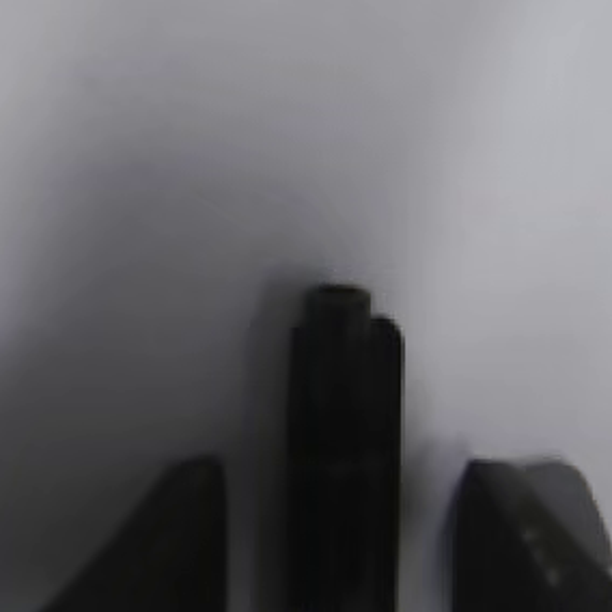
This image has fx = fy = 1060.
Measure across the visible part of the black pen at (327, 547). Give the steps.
Physical size ≈ 1.3 cm
Opposite edges: (287, 546), (395, 550)
Size in pixels = √((395 - 287)² + (550 - 546)²) = 108 px
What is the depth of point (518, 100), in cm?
12.0
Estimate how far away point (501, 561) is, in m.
0.095
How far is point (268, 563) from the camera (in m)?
0.126
